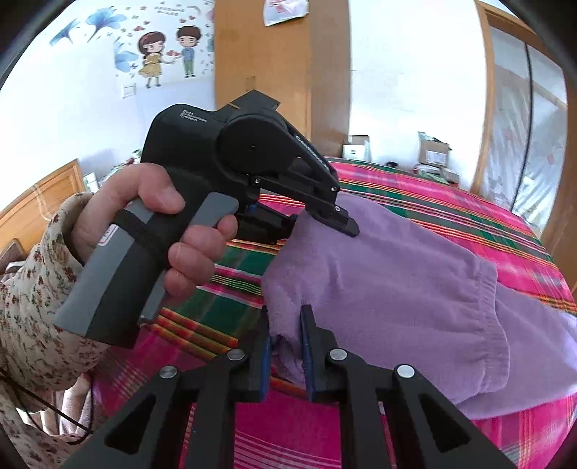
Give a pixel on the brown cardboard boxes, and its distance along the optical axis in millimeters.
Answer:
(433, 154), 1022 millimeters

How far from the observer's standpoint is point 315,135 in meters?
1.113

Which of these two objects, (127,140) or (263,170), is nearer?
(263,170)

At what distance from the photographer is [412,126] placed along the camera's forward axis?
1108 mm

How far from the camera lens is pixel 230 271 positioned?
24.3 cm

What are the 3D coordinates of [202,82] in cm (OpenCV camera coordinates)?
(-60.7, -122.5, 116.2)

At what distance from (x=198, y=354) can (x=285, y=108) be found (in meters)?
1.258

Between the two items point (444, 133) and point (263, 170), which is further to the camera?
point (444, 133)

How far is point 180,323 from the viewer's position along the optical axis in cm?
18.6

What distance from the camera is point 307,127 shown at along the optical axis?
1.055m

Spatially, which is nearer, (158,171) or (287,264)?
(158,171)

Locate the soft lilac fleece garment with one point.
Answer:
(389, 289)

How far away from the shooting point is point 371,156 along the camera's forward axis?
1.422 meters

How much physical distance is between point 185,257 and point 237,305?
12.8cm

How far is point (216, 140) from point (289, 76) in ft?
3.977

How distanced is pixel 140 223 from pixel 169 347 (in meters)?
0.131

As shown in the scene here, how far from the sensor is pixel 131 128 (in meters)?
0.956

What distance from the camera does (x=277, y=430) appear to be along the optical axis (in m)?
0.114

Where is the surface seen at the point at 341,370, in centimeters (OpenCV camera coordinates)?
(1.8, 4.0, 6.5)
